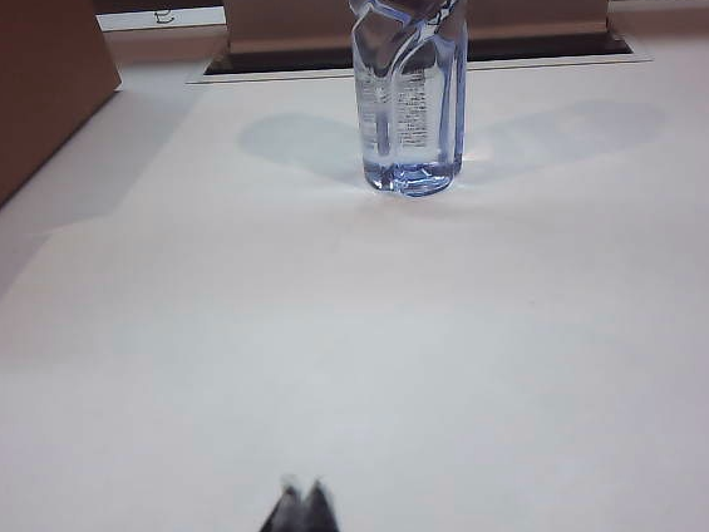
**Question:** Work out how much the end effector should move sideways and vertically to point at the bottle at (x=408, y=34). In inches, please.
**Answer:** right 1.1 in, then up 1.3 in

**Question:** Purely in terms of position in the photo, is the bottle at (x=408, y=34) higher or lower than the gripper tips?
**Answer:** higher

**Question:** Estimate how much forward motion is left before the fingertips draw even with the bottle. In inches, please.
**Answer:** 9.6 in

